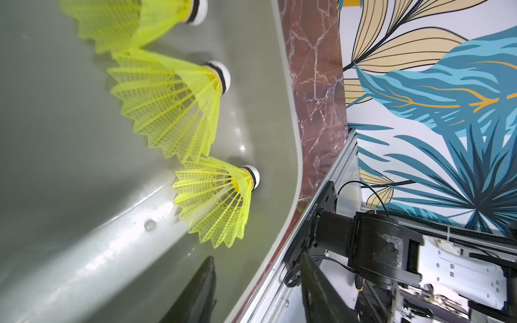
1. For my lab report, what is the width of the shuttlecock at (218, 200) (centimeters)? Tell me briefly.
Edge to edge, the shuttlecock at (218, 200) spans 6.1cm.
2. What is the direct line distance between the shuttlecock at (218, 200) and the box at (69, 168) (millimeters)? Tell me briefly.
The Euclidean distance from the shuttlecock at (218, 200) to the box at (69, 168) measures 103mm.
